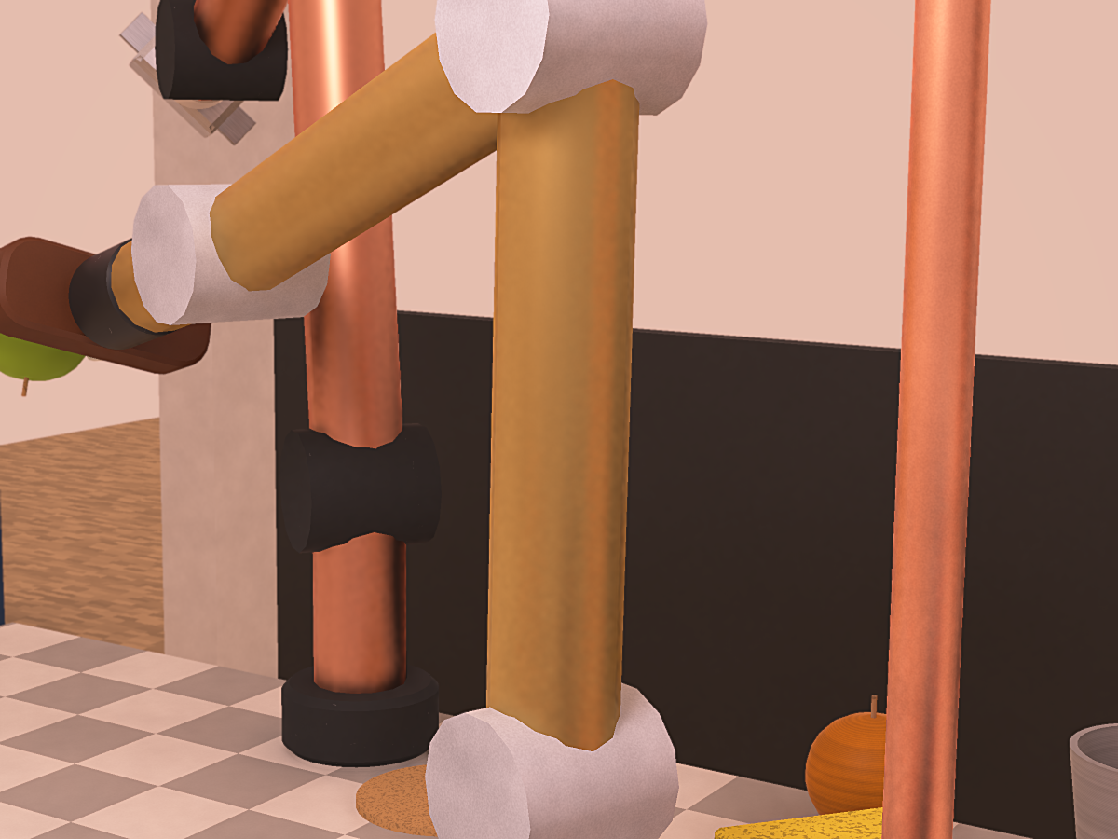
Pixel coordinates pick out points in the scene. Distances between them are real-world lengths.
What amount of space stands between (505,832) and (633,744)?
5.6 cm

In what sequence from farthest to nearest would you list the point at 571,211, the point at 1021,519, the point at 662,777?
the point at 1021,519, the point at 662,777, the point at 571,211

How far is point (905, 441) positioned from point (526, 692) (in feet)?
0.516

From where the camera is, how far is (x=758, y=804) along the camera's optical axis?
35.80 inches

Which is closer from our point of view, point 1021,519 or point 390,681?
point 390,681

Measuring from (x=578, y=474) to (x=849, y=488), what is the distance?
59.8 cm

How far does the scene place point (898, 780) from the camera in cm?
60.8

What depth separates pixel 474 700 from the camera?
1.380 metres

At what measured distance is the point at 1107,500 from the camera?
111.2cm

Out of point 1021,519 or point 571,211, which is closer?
point 571,211

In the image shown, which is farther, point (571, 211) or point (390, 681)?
point (390, 681)

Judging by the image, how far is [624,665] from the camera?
4.287 feet

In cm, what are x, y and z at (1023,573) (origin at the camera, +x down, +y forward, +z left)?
(9.4, 114.5, -28.5)

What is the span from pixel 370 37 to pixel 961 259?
1.506 feet

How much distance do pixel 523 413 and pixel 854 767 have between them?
30.5cm

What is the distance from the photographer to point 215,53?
1112 millimetres

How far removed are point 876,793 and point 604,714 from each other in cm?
23.6

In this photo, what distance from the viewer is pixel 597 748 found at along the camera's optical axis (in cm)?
65.1

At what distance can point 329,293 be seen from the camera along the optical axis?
94.7 centimetres

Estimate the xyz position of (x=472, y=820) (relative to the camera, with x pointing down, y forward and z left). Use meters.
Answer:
(0.140, 0.654, 0.030)

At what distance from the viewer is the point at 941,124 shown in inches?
22.53

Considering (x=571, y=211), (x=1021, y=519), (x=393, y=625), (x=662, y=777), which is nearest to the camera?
(x=571, y=211)

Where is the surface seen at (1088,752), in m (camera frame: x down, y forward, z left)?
(0.134, 0.750, -0.213)
